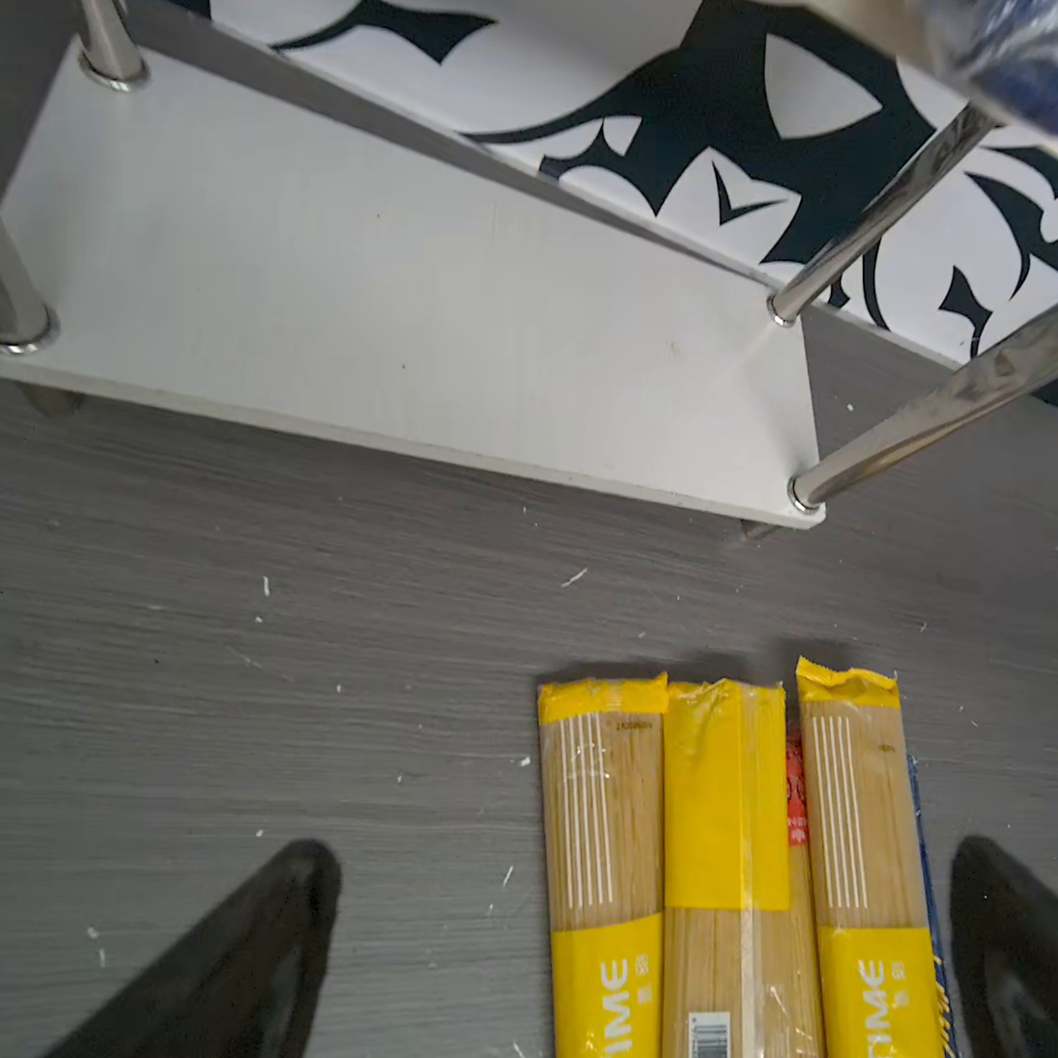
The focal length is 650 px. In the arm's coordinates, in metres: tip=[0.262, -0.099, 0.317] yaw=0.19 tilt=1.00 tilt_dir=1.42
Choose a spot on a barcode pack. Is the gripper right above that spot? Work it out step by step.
Barcode pack: pixel (748, 972)
Going straight down, the gripper lands at: (366, 858)
Error right in the image ~ 0.199 m
Error up in the image ~ -0.054 m
Image right, in the arm's axes = (cos(yaw), sin(yaw)) = (cos(0.19), sin(0.19)) = (0.982, 0.189)
Image up, in the arm's axes = (-sin(yaw), cos(yaw)) = (-0.189, 0.982)
Move = error right * image right + error up * image up = 0.199 * (0.982, 0.189) + (-0.054) * (-0.189, 0.982) = (0.206, -0.015) m
Goal = tip + move = (0.262, -0.099) + (0.206, -0.015) = (0.468, -0.114) m
Length of the move = sqrt(0.206**2 + (-0.015)**2) = 0.207 m
Lined up (within 0.02 m)? 0.207 >= 0.02, so no
